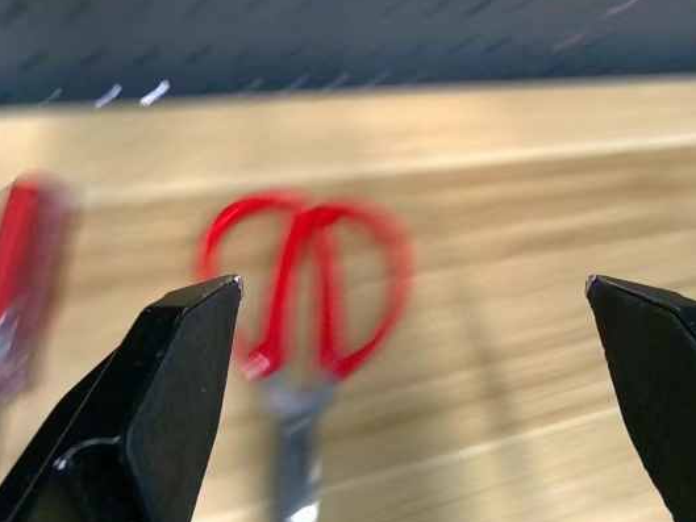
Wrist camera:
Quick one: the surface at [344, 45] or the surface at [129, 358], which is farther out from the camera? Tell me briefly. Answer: The farther one is the surface at [344, 45].
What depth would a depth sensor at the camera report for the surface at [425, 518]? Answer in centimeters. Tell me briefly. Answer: The depth is 18.6 centimetres.
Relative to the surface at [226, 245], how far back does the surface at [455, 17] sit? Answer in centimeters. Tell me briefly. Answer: Just about 3.7 centimetres.
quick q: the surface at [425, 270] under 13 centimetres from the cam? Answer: No
